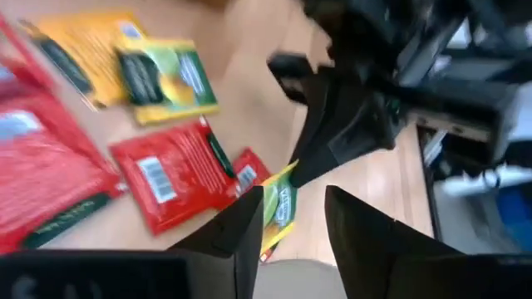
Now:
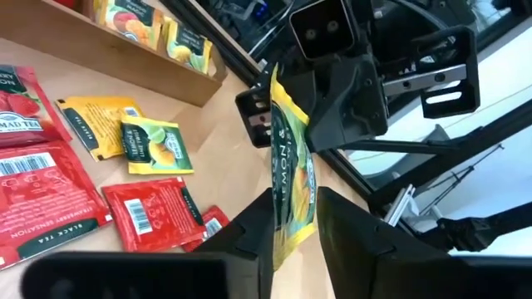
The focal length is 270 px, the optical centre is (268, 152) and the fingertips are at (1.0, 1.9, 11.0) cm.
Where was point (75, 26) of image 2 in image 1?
out of view
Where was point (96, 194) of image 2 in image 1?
[103, 159]
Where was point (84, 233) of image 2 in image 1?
[96, 212]
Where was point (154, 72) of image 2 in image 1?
out of view
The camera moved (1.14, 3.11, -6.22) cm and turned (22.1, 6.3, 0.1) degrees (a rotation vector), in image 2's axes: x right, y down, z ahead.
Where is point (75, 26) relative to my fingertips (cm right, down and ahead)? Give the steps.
Match in image 1: out of view, so can't triangulate
Depth ≈ 24.3 cm
Right of the camera ≈ -17.7 cm
Down from the camera ≈ -11.5 cm
From the fingertips = (right, down, depth) - fingertips = (-17.7, -11.5, 24.3) - (1.0, 1.9, 11.0) = (-18.7, -13.4, 13.3) cm
If I closed now, would that point be between the fingertips? no
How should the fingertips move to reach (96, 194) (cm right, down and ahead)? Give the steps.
Match in image 1: (103, 159)
Lens distortion: small
Corrected for the turn = (103, 159) rotated by (-22.1, -6.3, -0.1) degrees = (40, 276)
Parallax in y = 276 - 194 = 82 px
Pixels from centre = 276 - 152 = 124 px
Depth = (focal length * move down - pixels from centre * move ahead) / parallax = (270 * 3.11 - 124 * (-6.22)) / 82 = (839.7 - (-771.28)) / 82 = 1610.98 / 82 = 19.6 cm
Right of the camera = (x - centre x) * depth / focal length = (96 - 268) * 19.6 / 270 = -12.5 cm
Down from the camera = (y - centre y) * depth / focal length = (194 - 152) * 19.6 / 270 = 3.0 cm
From the fingertips = (right, down, depth) - fingertips = (-12.5, 3.0, 19.6) - (1.0, 1.9, 11.0) = (-13.5, 1.1, 8.6) cm
If I closed now, would that point be between the fingertips? no
